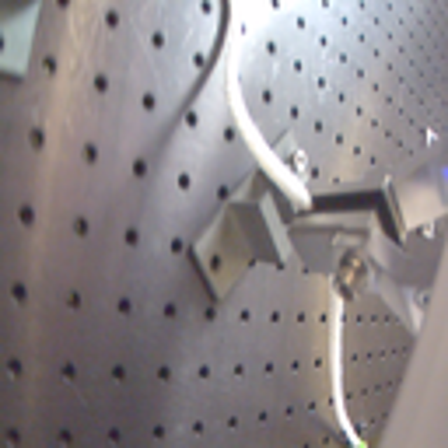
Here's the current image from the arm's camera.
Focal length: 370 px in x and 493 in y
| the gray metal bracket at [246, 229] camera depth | 20 centimeters |
